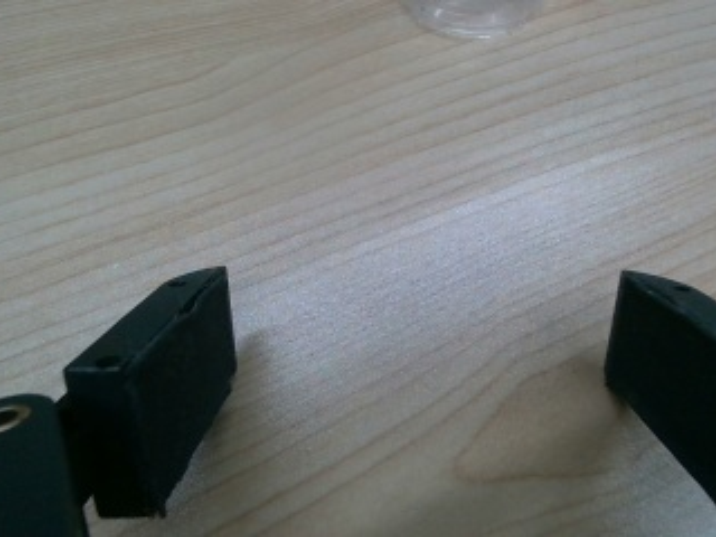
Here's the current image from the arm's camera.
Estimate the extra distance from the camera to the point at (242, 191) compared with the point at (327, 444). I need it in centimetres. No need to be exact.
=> 3
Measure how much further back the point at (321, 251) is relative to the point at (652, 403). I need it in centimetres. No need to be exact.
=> 4
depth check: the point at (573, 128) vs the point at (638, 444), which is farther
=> point at (573, 128)
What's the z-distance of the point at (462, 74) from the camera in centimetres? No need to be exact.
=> 14
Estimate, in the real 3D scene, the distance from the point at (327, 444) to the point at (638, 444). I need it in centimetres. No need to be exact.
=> 6
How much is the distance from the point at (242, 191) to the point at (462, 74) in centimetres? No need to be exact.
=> 7
